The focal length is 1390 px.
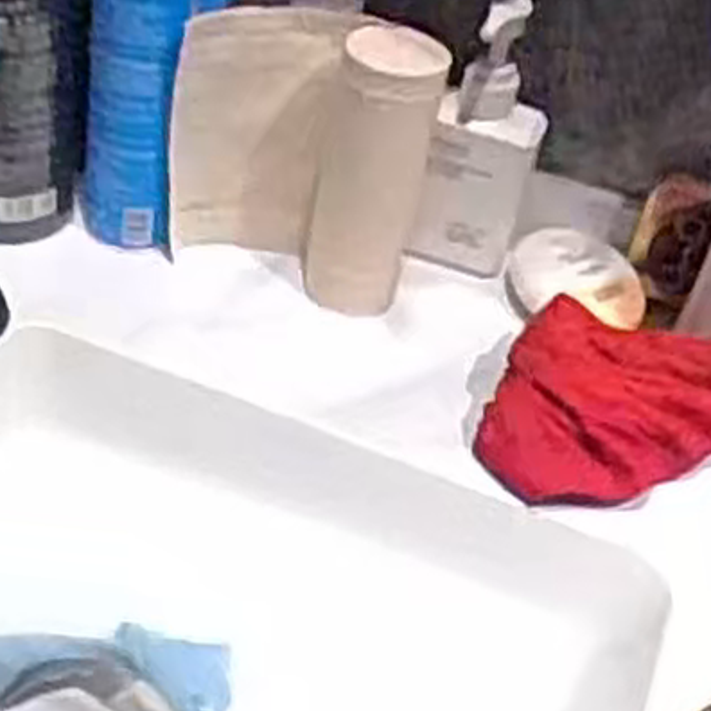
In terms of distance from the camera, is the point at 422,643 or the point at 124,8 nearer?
the point at 124,8

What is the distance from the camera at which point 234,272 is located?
73.3 centimetres

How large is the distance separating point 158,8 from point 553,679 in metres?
0.371

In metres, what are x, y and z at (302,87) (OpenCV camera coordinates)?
(-0.026, -0.130, 0.681)

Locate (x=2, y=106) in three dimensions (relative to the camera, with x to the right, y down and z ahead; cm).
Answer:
(-17.1, -12.1, 66.5)

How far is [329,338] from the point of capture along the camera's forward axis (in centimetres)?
71.0

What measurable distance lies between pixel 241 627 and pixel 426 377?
16.3 cm

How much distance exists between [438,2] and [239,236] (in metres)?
0.154

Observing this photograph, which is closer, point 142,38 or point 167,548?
point 142,38

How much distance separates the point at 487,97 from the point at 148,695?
1.089 ft

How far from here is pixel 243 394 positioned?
26.29 inches

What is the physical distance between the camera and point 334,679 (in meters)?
0.721

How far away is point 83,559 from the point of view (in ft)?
2.326

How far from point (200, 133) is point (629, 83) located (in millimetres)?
215

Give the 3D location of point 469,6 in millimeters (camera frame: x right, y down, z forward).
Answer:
(56, -174, 710)

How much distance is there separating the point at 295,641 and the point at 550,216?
262mm

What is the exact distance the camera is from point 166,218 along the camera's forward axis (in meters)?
0.722

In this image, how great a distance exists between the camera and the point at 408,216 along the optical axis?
73.9cm

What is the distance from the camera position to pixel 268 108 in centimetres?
68.7

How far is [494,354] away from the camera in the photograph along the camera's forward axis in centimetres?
71.3
